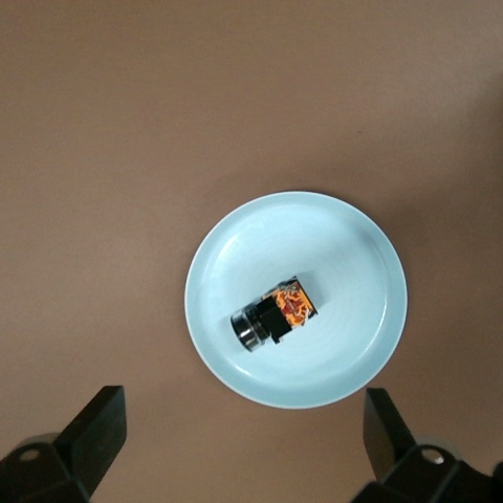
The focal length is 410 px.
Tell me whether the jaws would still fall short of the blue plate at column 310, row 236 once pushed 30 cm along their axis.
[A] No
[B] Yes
[A]
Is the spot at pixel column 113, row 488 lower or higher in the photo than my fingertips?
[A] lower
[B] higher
[A]
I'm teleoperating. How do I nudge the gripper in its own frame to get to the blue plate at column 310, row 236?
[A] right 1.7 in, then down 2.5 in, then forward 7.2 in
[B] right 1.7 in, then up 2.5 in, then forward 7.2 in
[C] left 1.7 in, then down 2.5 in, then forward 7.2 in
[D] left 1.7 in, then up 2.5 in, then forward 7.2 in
[B]
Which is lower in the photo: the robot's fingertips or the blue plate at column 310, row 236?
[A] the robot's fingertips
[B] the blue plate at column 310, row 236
[A]
